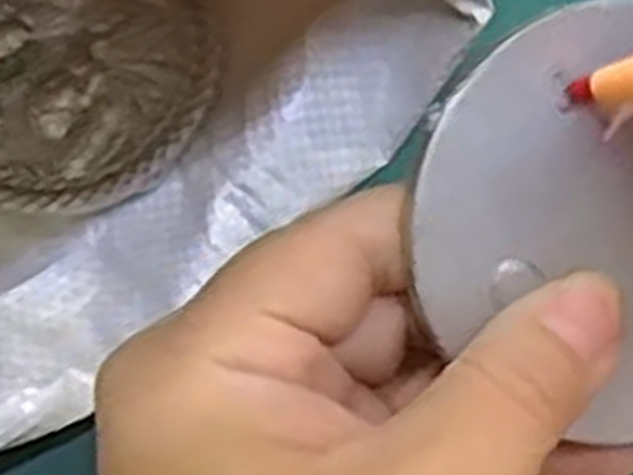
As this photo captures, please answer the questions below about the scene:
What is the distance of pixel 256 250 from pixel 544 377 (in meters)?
0.050

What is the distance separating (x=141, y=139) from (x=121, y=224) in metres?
0.019

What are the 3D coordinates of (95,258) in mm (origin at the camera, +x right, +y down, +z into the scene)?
(-48, 5, 270)

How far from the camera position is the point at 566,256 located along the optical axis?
214 millimetres

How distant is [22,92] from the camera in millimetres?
275

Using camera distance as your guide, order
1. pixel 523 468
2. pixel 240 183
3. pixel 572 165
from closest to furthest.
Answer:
1. pixel 523 468
2. pixel 572 165
3. pixel 240 183

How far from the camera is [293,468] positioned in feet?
0.597

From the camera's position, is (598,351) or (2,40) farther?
(2,40)

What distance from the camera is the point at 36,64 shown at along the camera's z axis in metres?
0.278

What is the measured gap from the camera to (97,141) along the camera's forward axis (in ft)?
0.885

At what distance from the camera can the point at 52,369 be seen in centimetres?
24.6

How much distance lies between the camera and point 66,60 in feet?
0.893

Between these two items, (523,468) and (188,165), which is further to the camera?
(188,165)

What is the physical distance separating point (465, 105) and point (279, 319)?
0.046 meters

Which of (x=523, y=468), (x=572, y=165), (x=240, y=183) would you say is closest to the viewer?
(x=523, y=468)

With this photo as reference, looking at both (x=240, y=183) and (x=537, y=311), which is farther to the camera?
(x=240, y=183)

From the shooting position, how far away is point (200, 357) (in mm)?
189

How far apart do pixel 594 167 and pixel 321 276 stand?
51 millimetres

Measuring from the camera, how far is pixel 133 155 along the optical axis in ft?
0.884

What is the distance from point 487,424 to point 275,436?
0.102ft

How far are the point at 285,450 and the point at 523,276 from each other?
53 millimetres

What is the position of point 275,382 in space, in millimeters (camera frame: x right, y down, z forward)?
(-6, 22, 190)

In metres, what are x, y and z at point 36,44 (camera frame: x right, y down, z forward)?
(-0.064, -0.044, 0.278)
